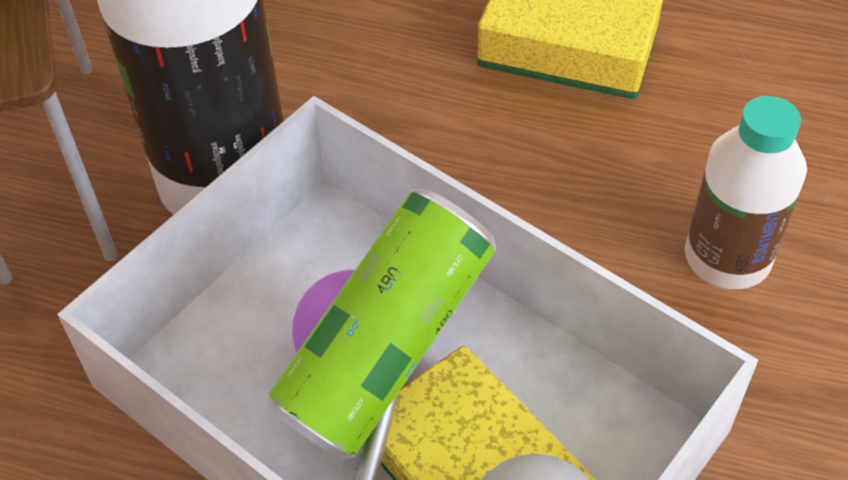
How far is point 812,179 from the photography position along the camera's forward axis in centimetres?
75.1

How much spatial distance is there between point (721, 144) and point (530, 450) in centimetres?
20.0

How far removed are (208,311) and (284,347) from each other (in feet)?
0.18

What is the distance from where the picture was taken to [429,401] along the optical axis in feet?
2.04

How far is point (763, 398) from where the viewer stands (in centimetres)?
65.5

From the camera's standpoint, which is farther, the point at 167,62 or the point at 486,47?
the point at 486,47

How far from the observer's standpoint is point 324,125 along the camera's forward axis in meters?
0.71

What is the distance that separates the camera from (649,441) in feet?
2.09

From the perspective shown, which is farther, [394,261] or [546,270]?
[546,270]

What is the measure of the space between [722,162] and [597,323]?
0.368 feet

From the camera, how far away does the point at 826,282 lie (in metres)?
0.70

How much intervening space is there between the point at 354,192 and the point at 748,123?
0.25m

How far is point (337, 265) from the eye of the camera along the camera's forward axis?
714 mm

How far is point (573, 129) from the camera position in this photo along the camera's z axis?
0.78 m

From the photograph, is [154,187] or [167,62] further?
[154,187]

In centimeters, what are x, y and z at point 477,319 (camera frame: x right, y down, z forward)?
(3.2, 4.7, 68.8)

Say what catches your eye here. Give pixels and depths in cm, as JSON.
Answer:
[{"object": "sponge", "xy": [571, 41], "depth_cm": 77.7}, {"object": "can", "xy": [382, 323], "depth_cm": 56.2}]

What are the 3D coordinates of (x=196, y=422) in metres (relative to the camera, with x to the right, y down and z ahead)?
(-0.111, 0.089, 0.569)
